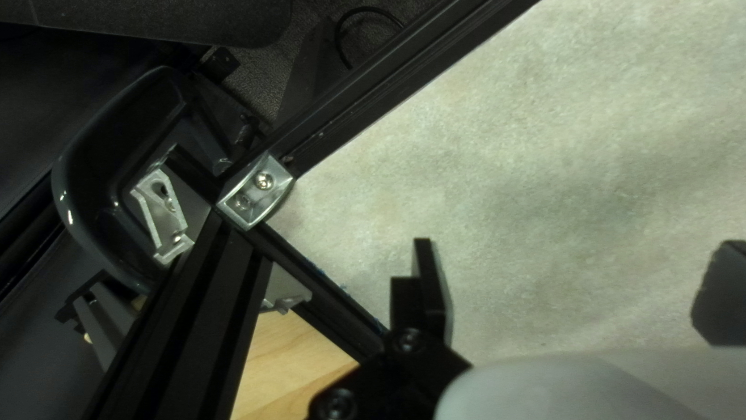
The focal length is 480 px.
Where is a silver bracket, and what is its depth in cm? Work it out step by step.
Location: (256, 188)
Endpoints: (228, 217), (280, 164)
Apparent span = sqrt((280 - 228)**2 + (217 - 164)**2) = 74 px
Physical span ~ 3.5 cm
Distance from the camera = focal length * physical span / apparent span = 480 * 3.5 / 74 = 22.7 cm
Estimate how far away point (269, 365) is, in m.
0.321
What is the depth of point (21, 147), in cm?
60.2
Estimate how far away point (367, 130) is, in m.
0.216
